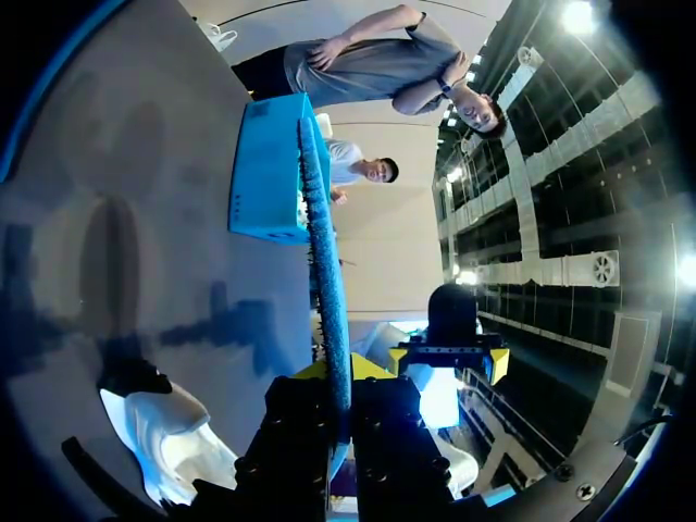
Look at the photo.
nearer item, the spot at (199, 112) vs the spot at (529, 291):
The spot at (199, 112).
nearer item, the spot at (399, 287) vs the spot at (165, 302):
The spot at (165, 302).
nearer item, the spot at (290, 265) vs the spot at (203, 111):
The spot at (203, 111).
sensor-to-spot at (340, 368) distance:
73 millimetres.
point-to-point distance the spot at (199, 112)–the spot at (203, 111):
13 millimetres.
